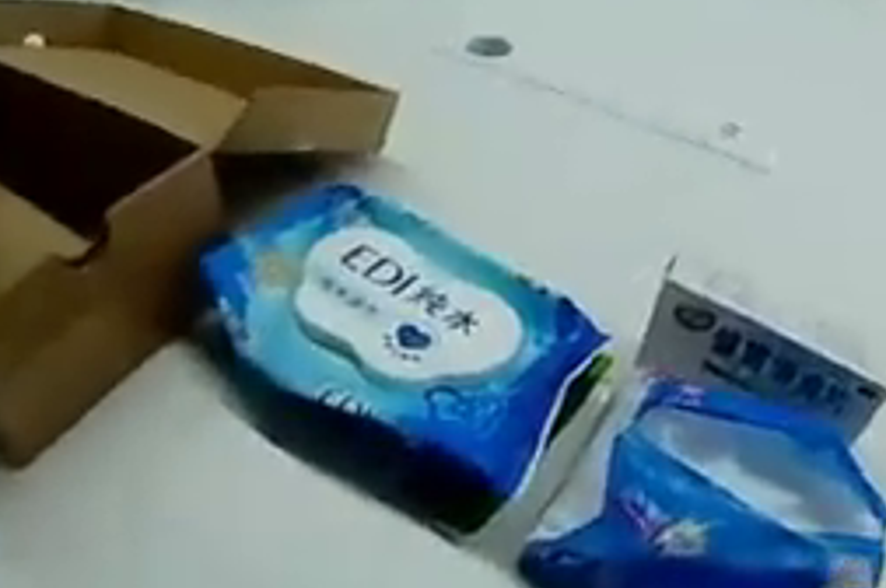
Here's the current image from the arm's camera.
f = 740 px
**Question:** To bring the blue wipes pack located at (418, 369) to the cardboard shoe box located at (54, 264), is the motion to the right or to the left in the image?
1. right
2. left
**Answer:** 2

**Question:** Is the blue wipes pack narrow enough relative to a 5 centimeters gripper opening?
1. Yes
2. No
**Answer:** 2

**Question:** The blue wipes pack is the goal: which vertical direction on screen gets the cardboard shoe box located at (54, 264) there?
1. down
2. up
**Answer:** 1

